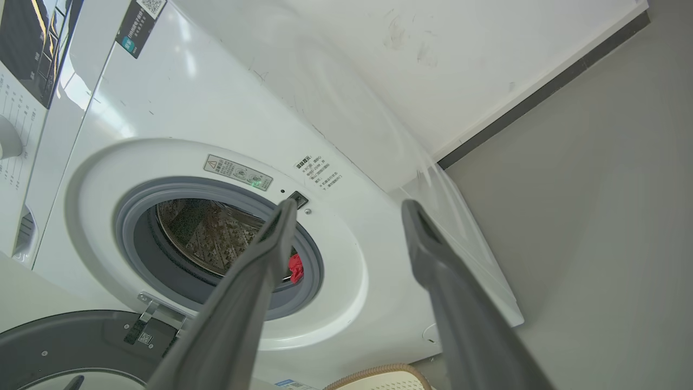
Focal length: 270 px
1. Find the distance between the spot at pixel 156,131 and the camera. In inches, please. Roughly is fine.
Around 11 in.
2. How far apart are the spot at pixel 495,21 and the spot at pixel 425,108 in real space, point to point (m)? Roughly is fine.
0.28 m or so.
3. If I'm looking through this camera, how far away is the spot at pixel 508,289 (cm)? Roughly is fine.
53 cm from the camera.
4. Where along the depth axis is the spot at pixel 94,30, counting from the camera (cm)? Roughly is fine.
Close to 24 cm.
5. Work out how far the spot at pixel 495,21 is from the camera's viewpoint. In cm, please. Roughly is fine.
71 cm or so.
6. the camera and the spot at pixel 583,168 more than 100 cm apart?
No
